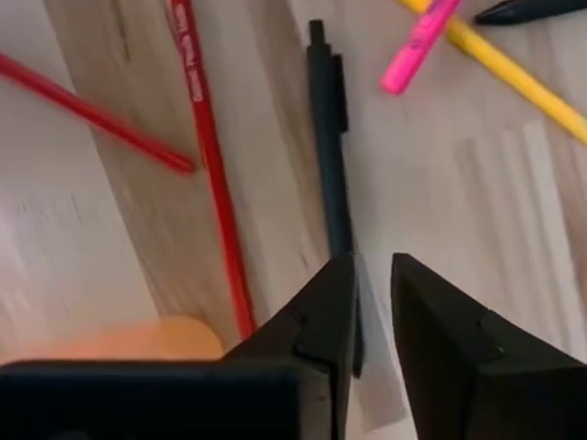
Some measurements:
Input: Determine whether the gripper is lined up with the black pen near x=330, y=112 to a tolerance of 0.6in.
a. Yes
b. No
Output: b.
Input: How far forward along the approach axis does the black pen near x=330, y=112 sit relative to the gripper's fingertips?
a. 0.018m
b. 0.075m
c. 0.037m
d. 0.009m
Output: b.
